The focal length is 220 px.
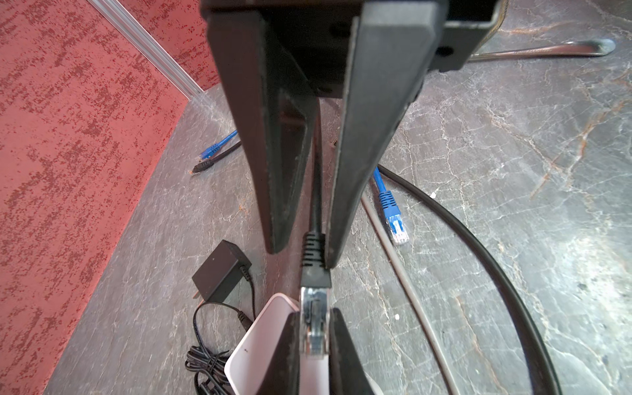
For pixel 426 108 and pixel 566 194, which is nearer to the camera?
pixel 566 194

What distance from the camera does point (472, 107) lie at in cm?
20.9

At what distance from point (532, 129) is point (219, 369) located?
31.9 centimetres

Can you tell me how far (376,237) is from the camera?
0.637 ft

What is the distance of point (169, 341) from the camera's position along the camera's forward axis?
0.246 metres

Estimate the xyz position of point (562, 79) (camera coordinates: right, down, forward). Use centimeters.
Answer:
(20.6, -9.0, 18.4)

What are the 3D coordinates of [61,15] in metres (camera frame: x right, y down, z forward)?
(-0.471, -0.314, 0.414)

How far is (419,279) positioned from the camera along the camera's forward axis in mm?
165

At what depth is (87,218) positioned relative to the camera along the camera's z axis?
39.8 centimetres

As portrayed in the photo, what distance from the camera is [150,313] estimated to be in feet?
0.923

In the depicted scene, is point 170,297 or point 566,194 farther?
point 170,297

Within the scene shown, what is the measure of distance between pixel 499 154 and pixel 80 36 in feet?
2.321

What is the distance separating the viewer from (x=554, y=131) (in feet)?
0.554

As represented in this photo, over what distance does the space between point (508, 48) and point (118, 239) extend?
0.651 metres

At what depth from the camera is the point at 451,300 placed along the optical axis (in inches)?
5.92

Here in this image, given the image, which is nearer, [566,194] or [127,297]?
[566,194]

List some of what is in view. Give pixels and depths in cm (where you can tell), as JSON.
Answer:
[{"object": "plug", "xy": [314, 300], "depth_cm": 8.6}, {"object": "white box", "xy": [260, 345], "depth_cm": 17.1}, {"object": "black power adapter", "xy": [219, 270], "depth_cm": 22.7}, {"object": "thick black cable", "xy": [479, 244]}]

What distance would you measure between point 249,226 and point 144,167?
0.389m
